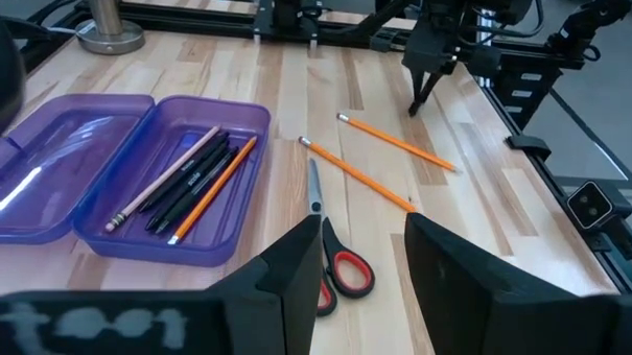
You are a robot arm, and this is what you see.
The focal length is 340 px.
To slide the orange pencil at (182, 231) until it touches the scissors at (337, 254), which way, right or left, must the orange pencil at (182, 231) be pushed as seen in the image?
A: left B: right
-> B
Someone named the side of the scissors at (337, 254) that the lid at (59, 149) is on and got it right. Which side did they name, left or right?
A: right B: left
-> B
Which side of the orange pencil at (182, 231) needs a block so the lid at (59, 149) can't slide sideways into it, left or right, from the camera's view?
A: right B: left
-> B
